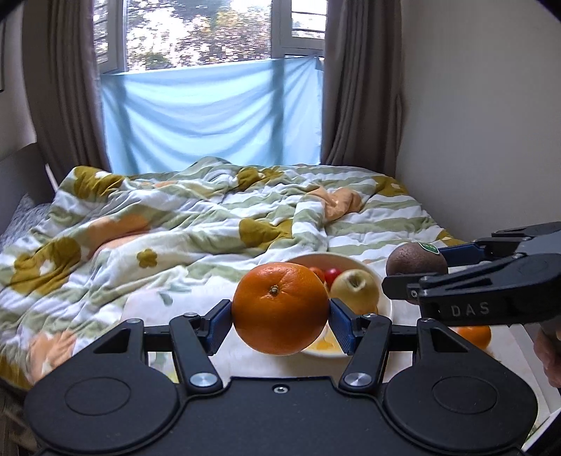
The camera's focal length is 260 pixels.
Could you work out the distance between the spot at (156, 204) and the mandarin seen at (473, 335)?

95.2 cm

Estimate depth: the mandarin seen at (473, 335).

28.4 cm

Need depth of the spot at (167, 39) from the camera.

100.1 cm

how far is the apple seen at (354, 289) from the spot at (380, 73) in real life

132.2 cm

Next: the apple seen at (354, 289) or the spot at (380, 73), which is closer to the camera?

the apple seen at (354, 289)

